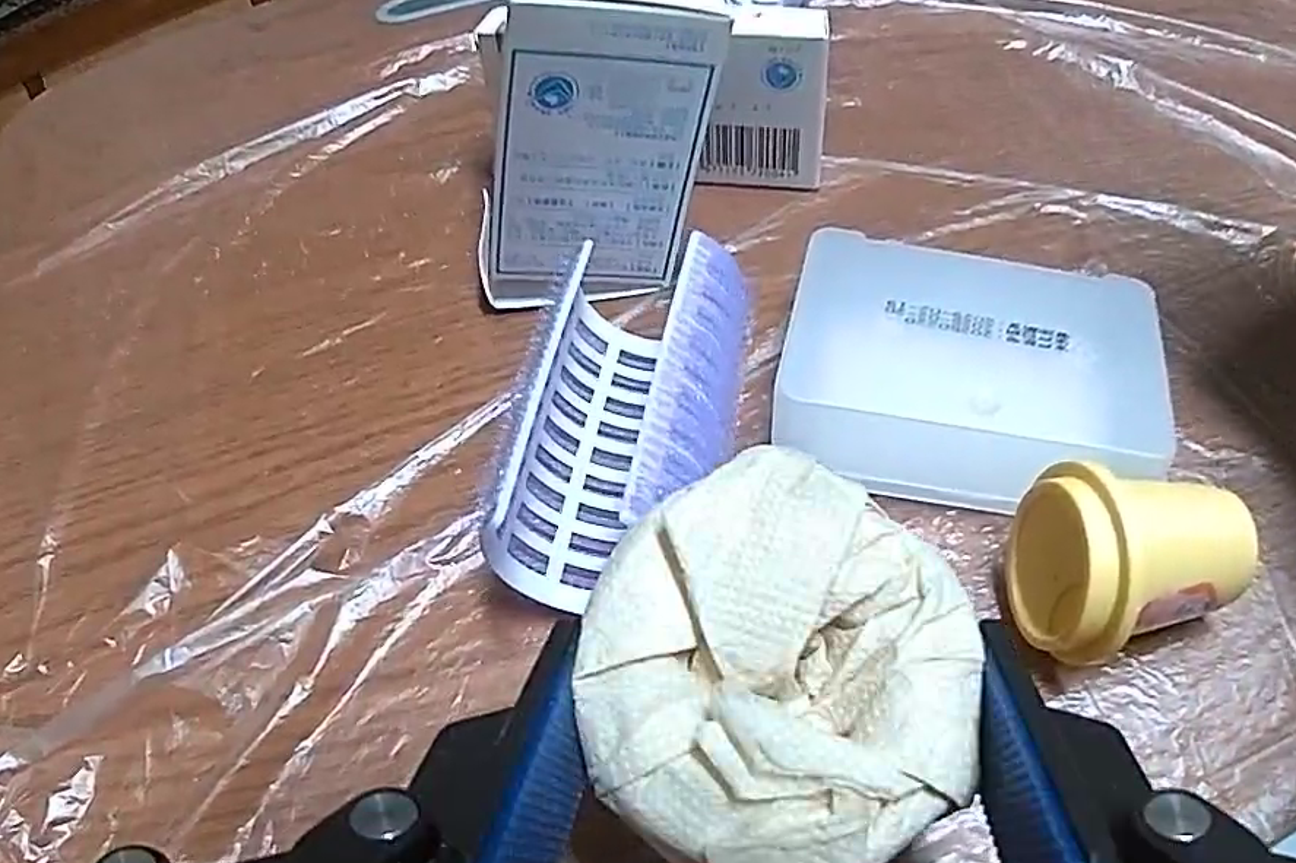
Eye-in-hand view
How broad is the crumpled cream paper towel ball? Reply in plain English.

That'd be about 5.0 centimetres.

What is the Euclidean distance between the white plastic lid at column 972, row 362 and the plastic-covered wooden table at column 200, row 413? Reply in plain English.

Estimated: 17.8 centimetres.

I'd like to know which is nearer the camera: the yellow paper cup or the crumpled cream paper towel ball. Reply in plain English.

The crumpled cream paper towel ball, by the look of it.

